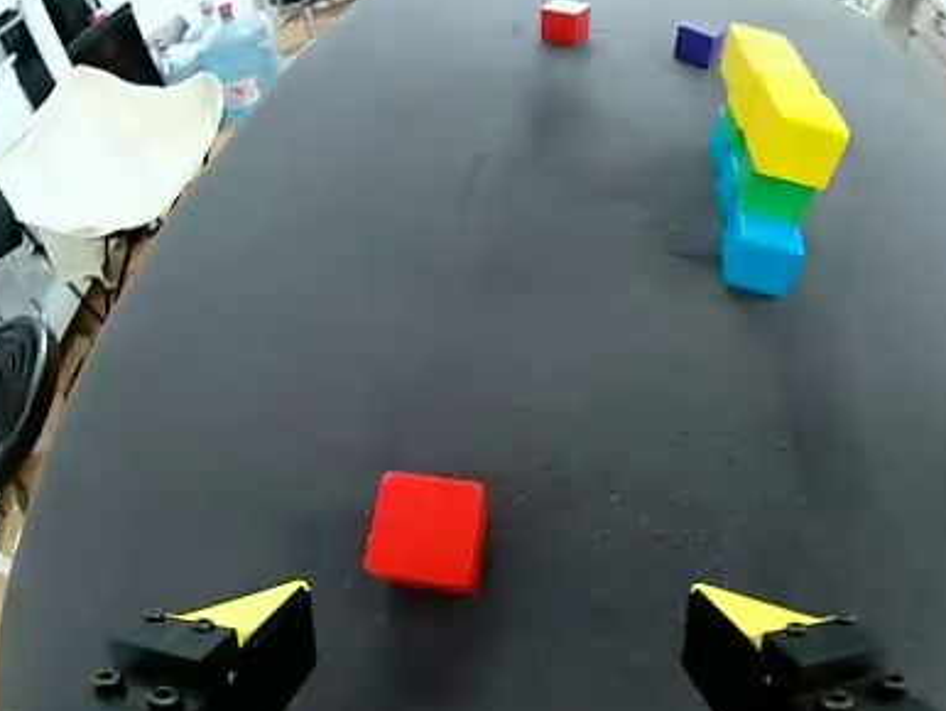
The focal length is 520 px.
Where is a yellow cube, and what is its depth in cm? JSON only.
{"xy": [792, 123], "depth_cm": 14.2}
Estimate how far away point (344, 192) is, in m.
0.254
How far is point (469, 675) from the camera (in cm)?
15.0
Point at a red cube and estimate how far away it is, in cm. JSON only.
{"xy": [432, 520], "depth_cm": 14.4}
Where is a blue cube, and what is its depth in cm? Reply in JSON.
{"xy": [763, 251], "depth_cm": 19.2}
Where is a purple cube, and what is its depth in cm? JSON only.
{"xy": [699, 42], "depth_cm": 30.0}
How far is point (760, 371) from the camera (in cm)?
19.6
